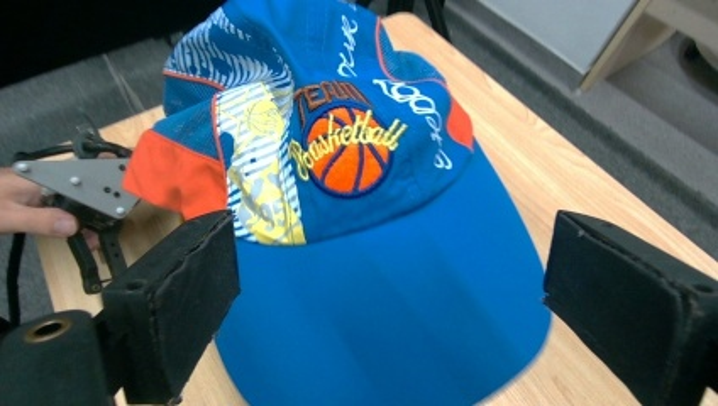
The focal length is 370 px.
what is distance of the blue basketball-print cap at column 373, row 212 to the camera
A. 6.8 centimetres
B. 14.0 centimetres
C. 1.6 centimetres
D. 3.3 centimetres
B
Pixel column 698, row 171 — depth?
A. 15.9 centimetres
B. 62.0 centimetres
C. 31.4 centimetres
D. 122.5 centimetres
D
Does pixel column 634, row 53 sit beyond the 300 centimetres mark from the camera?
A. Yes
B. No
B
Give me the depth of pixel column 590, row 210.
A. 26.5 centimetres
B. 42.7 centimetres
B
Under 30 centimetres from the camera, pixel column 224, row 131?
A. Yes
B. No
A
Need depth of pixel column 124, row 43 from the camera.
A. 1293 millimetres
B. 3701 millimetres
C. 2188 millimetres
A
